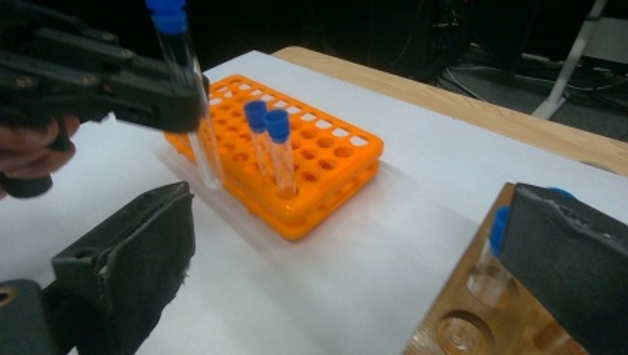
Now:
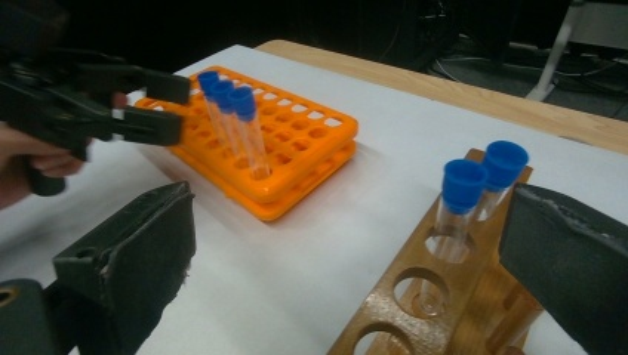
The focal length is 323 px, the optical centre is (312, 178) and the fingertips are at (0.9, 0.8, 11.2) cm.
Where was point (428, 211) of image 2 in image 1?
[468, 248]
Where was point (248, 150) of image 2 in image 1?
[275, 167]
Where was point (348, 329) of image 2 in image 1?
out of view
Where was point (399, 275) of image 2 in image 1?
[441, 317]
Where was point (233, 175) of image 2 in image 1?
[257, 191]
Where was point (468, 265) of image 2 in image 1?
[513, 311]
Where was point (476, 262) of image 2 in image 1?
[520, 308]
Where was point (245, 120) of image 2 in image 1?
[278, 142]
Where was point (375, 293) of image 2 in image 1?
[420, 335]
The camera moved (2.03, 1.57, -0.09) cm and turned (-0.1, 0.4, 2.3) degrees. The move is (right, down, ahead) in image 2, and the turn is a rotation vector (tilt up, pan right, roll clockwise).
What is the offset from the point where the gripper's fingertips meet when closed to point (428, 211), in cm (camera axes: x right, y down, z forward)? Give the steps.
Match in image 1: (468, 248)
Lens distortion: small
With the camera's turn undone = (468, 248) rotated by (0.1, -0.4, -2.3) degrees = (468, 241)
Parallax in x = 468 - 428 = 40 px
Pixels from centre = 468 - 312 = 156 px
Depth = (focal length × move right - pixels from centre × move ahead) / parallax = (323 × 2.03 - 156 × (-0.09)) / 40 = (655.69 - (-14.04)) / 40 = 669.73 / 40 = 16.7 cm
Right of the camera = (x - centre x) × depth / focal length = (428 - 312) × 16.7 / 323 = 6.0 cm
Down from the camera = (y - centre y) × depth / focal length = (211 - 178) × 16.7 / 323 = 1.7 cm
Offset = (right, down, depth) - fingertips = (6.0, 1.7, 16.7) - (0.9, 0.8, 11.2) = (5.1, 0.9, 5.5) cm
Would the fingertips close on that exact spot? no
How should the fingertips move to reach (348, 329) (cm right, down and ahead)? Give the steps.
Match in image 1: out of view, so can't triangulate
Depth by eye ≈ 12.6 cm
Right of the camera = (x - centre x) × depth / focal length = (348 - 312) × 12.6 / 323 = 1.4 cm
Down from the camera = (y - centre y) × depth / focal length = (329 - 178) × 12.6 / 323 = 5.9 cm
Offset = (right, down, depth) - fingertips = (1.4, 5.9, 12.6) - (0.9, 0.8, 11.2) = (0.5, 5.1, 1.4) cm
Would the fingertips close on that exact spot? no
